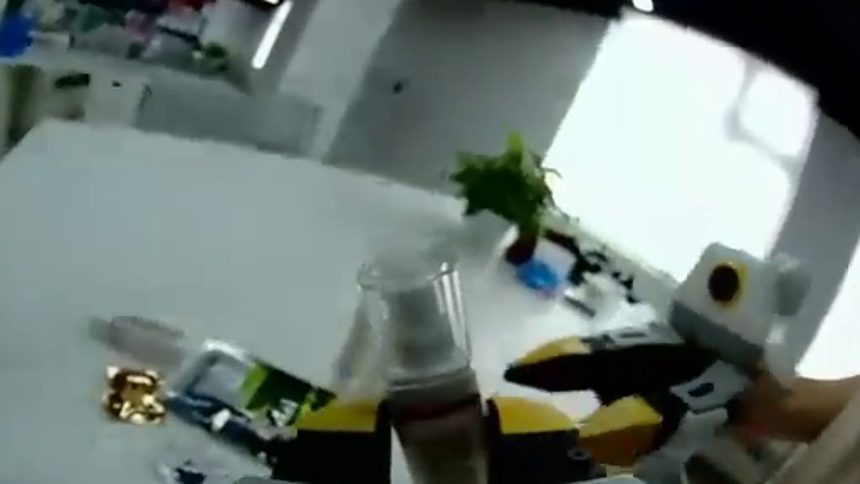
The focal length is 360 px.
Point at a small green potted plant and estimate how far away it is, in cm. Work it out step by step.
Location: (504, 184)
Edges: (471, 153), (542, 227)
Apparent size = √((542 - 471)² + (227 - 153)²) = 103 px
Actual size ≈ 32.9 cm
Distance from the camera = focal length · actual size / apparent size = 360 · 32.9 / 103 = 115.0 cm
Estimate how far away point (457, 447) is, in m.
0.10
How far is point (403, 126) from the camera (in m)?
3.15
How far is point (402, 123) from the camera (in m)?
3.16
